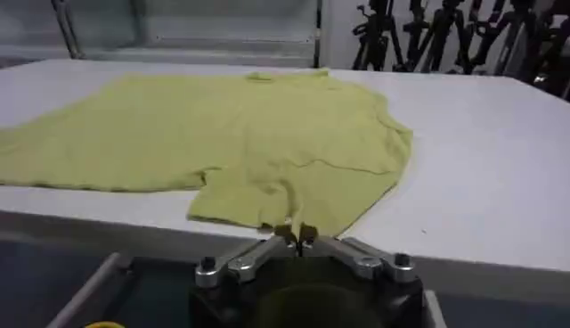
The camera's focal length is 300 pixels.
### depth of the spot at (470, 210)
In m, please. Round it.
about 0.25 metres

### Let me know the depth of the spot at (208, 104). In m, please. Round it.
about 0.45 metres

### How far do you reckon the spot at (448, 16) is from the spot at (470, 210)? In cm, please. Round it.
about 119 centimetres

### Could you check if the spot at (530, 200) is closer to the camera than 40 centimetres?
yes

